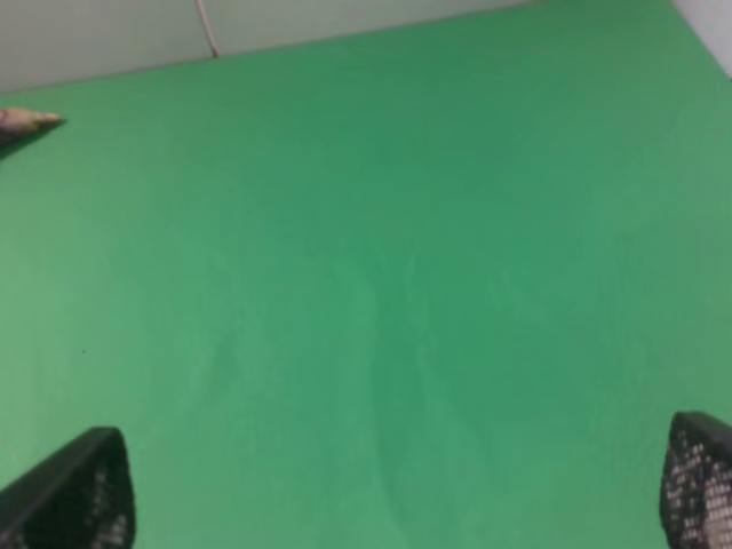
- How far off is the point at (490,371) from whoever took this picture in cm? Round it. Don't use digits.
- Thirty-nine centimetres.
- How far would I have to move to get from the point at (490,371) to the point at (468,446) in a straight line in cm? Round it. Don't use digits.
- Five centimetres.
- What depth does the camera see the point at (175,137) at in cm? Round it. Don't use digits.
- Fifty-seven centimetres.
